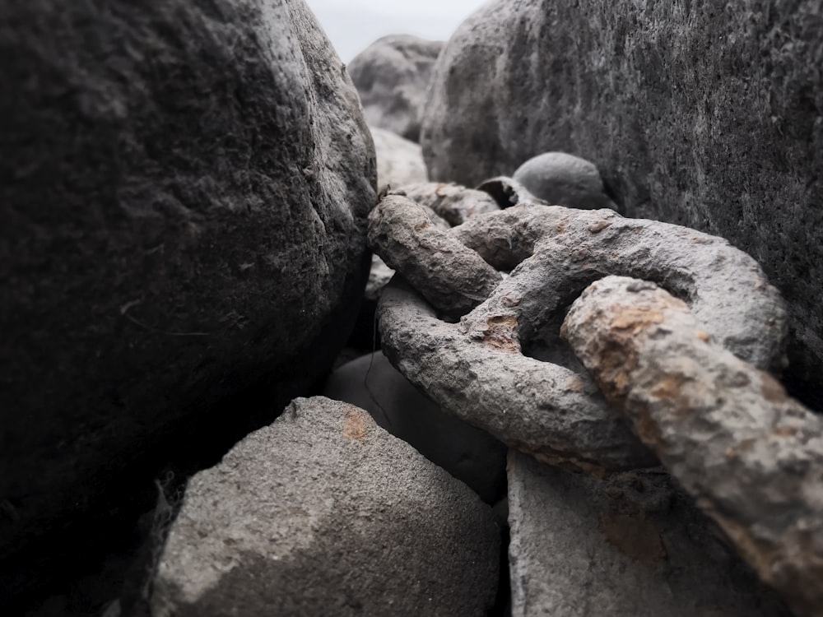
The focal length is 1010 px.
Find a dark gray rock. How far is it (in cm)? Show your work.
Location: (421, 423)
Edges: (341, 367), (504, 482)
Size in pixels = √((504 − 341)² + (482 − 367)²) = 199 px
True size ≈ 18.0 cm
Depth = focal length × true size ÷ size in pixels = 1010 × 18.0 ÷ 199 = 91.4 cm
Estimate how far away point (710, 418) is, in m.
0.635
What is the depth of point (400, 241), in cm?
90.6
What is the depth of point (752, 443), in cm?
62.0
